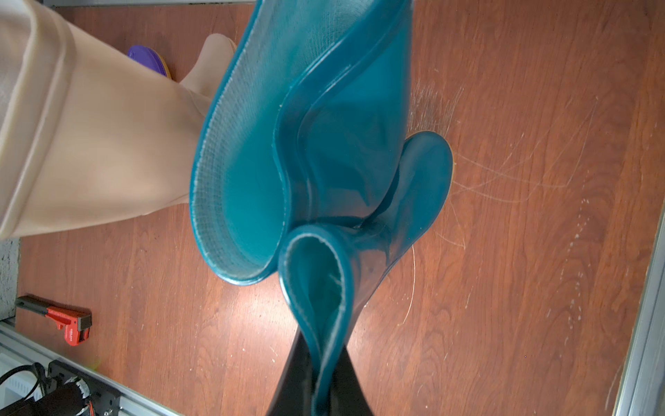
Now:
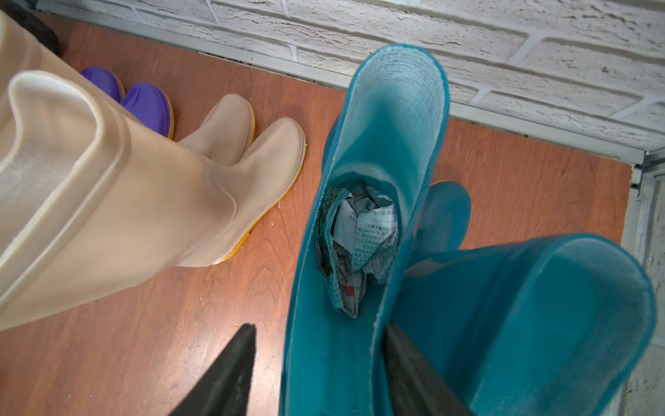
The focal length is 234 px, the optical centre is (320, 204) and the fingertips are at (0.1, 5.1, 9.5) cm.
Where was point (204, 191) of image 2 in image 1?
[184, 114]
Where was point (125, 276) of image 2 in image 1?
[132, 199]
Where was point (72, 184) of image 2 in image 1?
[29, 78]
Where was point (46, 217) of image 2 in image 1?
[18, 110]
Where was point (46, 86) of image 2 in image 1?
out of view
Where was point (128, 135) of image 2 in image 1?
[69, 34]
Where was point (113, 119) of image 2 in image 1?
[50, 17]
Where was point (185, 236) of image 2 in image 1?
[176, 159]
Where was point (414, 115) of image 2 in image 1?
out of view
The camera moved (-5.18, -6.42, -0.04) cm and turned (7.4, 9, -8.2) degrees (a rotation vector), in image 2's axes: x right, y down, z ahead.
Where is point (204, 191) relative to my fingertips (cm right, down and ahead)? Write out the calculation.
Same point in image 1: (184, 114)
Lens distortion: small
With the camera's turn undone = (184, 114) rotated by (-7.4, -9, 8.2) degrees = (152, 118)
Parallax in y = 118 - 191 = -73 px
Pixels from centre = 118 - 204 = -86 px
Depth = (focal length · move down - pixels from centre · move ahead) / parallax = (234 · (-6.42) - (-86) · (-0.04)) / (-73) = (-1502.28 - 3.44) / (-73) = -1505.72 / (-73) = 20.6 cm
Right of the camera = (x - centre x) · depth / focal length = (204 - 320) · 20.6 / 234 = -10.2 cm
Down from the camera = (y - centre y) · depth / focal length = (191 - 204) · 20.6 / 234 = -1.1 cm
Offset = (right, down, depth) - fingertips = (-10.2, -1.1, 20.6) - (0.1, 5.1, 9.5) = (-10.3, -6.2, 11.1) cm
Would closing now pinch that exact spot? no
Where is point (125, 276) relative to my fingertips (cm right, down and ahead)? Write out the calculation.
Same point in image 1: (132, 199)
Lens distortion: small
With the camera's turn undone = (132, 199) rotated by (-7.4, -9, 8.2) degrees = (64, 197)
Parallax in y = 197 - 276 = -79 px
Pixels from centre = 197 - 204 = -7 px
Depth = (focal length · move down - pixels from centre · move ahead) / parallax = (234 · (-6.42) - (-7) · (-0.04)) / (-79) = (-1502.28 - 0.28) / (-79) = -1502.56 / (-79) = 19.0 cm
Right of the camera ≈ -15.9 cm
Down from the camera ≈ 5.5 cm
Offset = (right, down, depth) - fingertips = (-15.9, 5.5, 19.0) - (0.1, 5.1, 9.5) = (-16.0, 0.4, 9.5) cm
Would closing now pinch that exact spot? no
